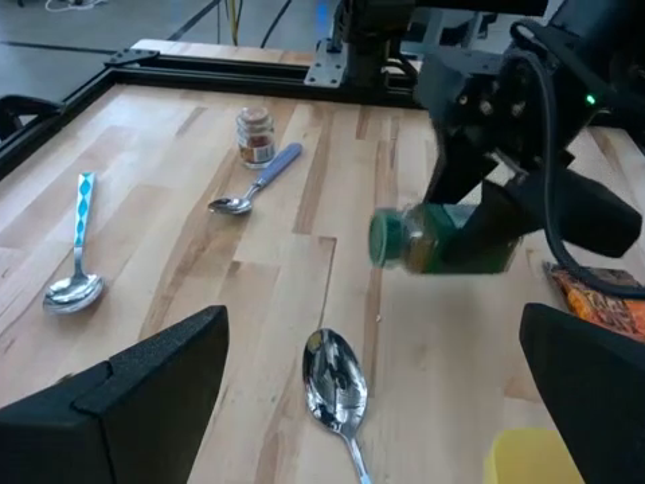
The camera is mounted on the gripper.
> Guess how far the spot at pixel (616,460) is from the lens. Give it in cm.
I'd say 7.4 centimeters.
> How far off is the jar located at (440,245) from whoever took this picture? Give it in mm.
309 millimeters or so.
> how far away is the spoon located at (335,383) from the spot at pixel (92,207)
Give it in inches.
Straight line: 12.2 inches.
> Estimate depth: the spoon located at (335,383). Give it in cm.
I'd estimate 27.7 centimeters.
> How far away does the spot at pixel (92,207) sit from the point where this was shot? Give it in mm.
Somewhere near 434 millimeters.
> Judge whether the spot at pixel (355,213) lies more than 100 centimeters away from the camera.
No
